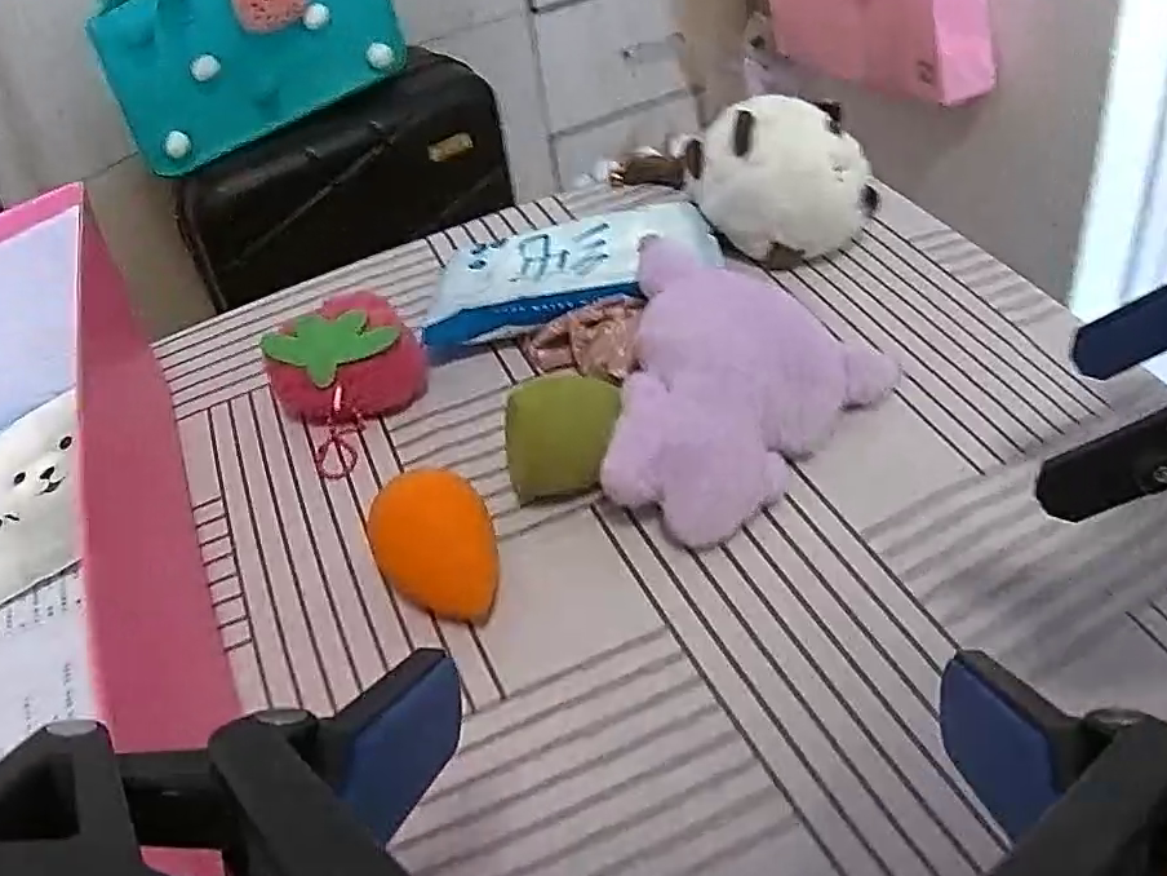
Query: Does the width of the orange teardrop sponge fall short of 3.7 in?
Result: Yes.
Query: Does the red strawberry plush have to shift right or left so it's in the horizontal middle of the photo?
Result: Right.
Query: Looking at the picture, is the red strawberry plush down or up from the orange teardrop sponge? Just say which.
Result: Up.
